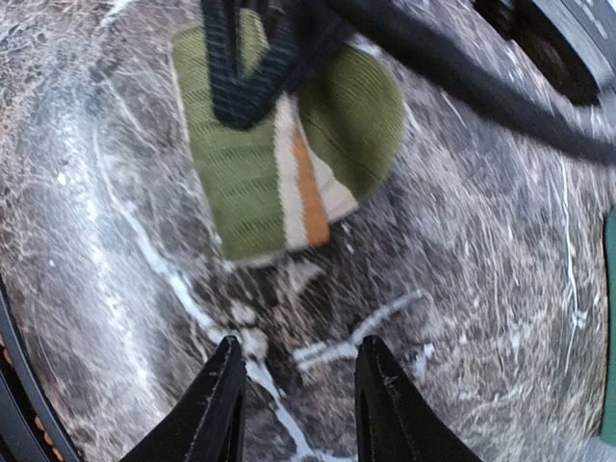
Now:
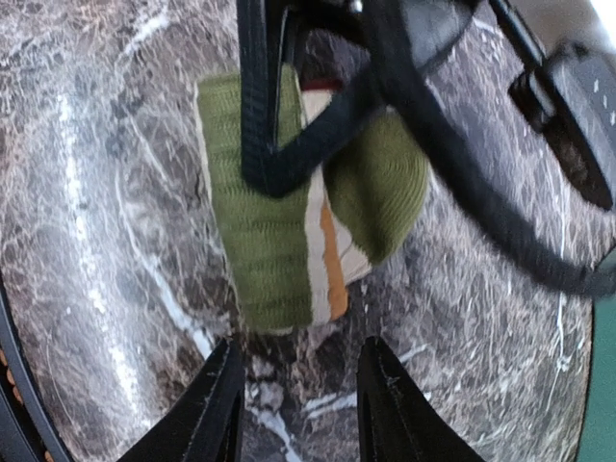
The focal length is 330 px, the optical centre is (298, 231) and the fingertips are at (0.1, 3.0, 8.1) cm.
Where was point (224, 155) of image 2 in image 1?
[196, 98]
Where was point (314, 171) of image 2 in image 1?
[278, 99]
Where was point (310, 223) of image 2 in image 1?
[280, 149]
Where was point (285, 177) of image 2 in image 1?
[251, 106]
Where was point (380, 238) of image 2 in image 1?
[361, 171]
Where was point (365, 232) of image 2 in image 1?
[345, 167]
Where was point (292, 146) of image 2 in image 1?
[254, 75]
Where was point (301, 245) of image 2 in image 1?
[272, 169]
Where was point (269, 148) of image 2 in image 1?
[232, 81]
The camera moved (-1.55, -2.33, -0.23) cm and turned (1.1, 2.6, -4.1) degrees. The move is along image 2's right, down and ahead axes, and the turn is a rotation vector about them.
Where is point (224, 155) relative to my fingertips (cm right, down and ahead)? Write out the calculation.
Match in image 1: (196, 98)
Lens distortion: too large to triangulate
Depth ~ 10.2 cm
Right of the camera ~ -2.4 cm
Down from the camera ~ -2.5 cm
From the fingertips = (right, down, depth) - fingertips = (-2.4, -2.5, 10.2) - (0.1, 3.0, 8.1) = (-2.5, -5.5, 2.1) cm
Is that point where the fingertips would close? no
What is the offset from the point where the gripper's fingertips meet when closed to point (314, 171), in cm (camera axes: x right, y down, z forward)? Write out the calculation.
Match in image 1: (278, 99)
Lens distortion: too large to triangulate
Depth ~ 10.0 cm
Right of the camera = (x - centre x) * depth / focal length = (314 - 298) * 10.0 / 330 = 0.5 cm
Down from the camera = (y - centre y) * depth / focal length = (171 - 231) * 10.0 / 330 = -1.8 cm
From the fingertips = (right, down, depth) - fingertips = (0.5, -1.8, 10.0) - (0.1, 3.0, 8.1) = (0.4, -4.8, 1.9) cm
Is that point where the fingertips would close? no
